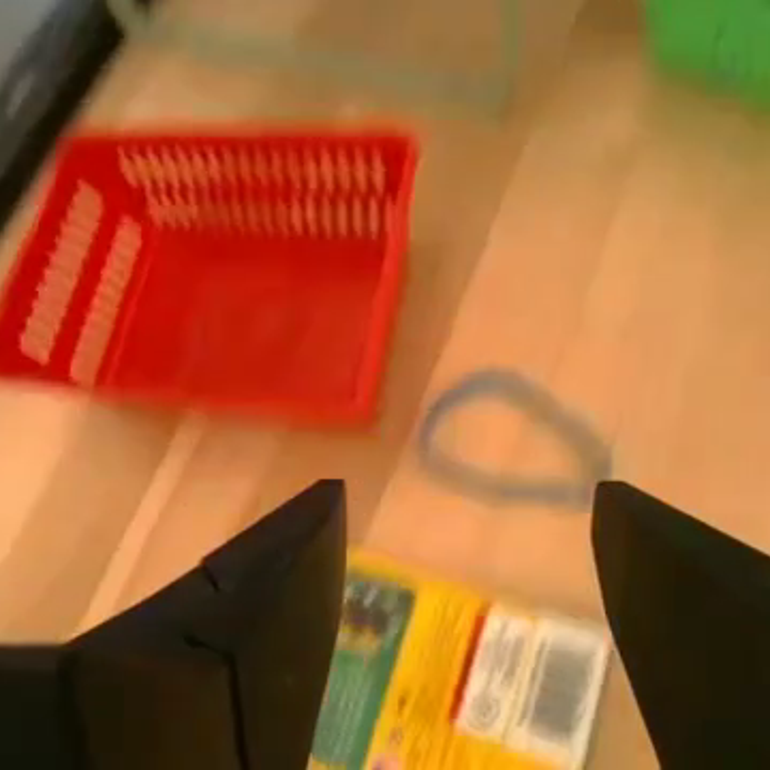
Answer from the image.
The distance separating the yellow box at 460,674 from the fingertips is 136 millimeters.
